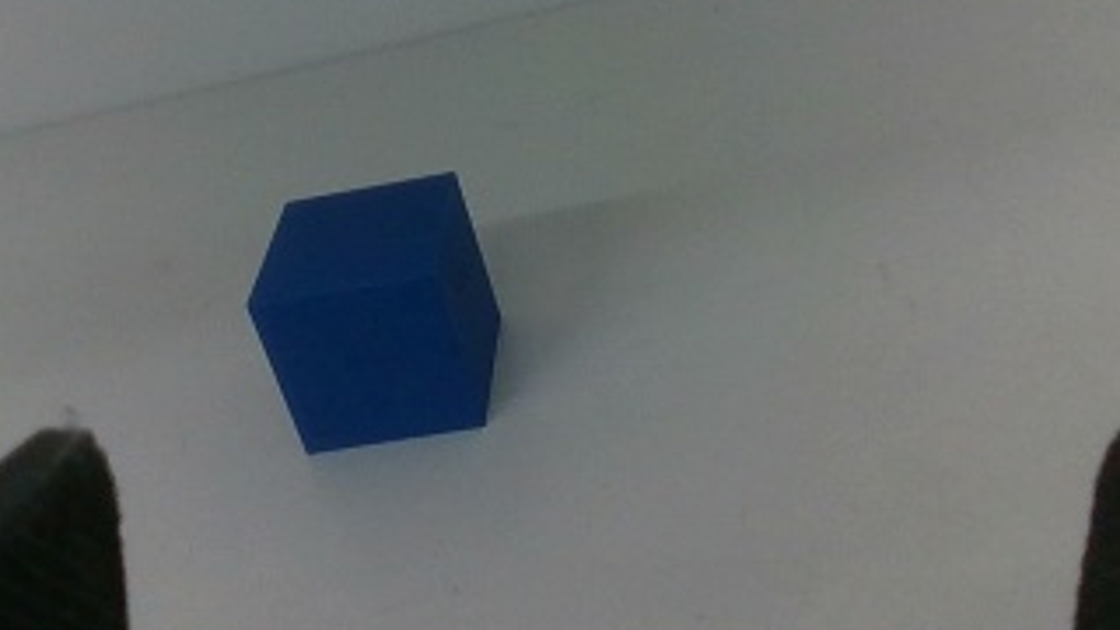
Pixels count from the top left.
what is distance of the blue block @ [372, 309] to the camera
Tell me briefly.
Estimated at 39.9 cm.

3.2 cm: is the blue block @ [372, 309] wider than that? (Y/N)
Y

